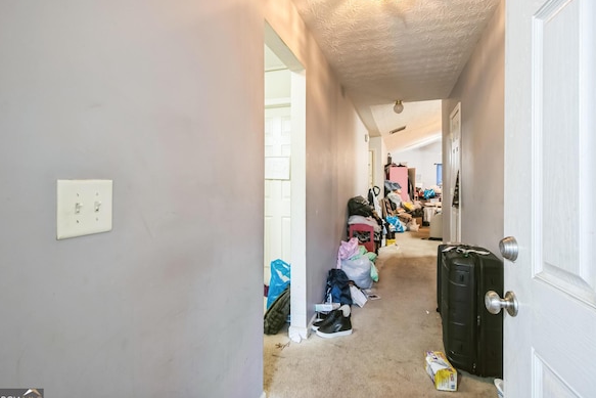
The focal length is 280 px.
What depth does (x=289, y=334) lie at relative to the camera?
2.28 meters

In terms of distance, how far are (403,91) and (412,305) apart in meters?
2.61

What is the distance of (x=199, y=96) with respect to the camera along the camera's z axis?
3.29ft

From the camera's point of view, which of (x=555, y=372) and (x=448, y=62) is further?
(x=448, y=62)

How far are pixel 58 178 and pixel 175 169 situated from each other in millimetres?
335

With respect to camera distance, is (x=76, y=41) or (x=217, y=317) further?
(x=217, y=317)

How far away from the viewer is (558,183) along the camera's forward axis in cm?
57

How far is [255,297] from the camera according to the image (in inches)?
57.3

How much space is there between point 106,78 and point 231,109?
57 cm

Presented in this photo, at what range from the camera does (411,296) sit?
3.10 metres

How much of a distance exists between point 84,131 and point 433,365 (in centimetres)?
211

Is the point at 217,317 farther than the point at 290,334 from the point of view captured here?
No

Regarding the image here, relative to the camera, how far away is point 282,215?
3084 millimetres

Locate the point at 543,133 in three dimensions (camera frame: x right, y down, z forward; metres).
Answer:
(0.56, -0.15, 0.62)

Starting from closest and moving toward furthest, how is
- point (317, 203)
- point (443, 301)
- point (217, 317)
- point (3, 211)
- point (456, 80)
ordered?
point (3, 211)
point (217, 317)
point (443, 301)
point (317, 203)
point (456, 80)

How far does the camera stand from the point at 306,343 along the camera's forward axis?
2.19m

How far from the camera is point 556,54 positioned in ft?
1.88

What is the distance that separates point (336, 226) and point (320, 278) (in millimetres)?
827

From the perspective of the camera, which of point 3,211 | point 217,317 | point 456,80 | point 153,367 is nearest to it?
point 3,211

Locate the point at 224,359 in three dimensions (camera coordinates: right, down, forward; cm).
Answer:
(-31, 67, 120)

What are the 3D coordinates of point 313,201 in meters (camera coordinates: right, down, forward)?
(0.14, 0.02, 2.41)

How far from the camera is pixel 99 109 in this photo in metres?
0.66

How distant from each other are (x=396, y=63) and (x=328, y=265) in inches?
85.0
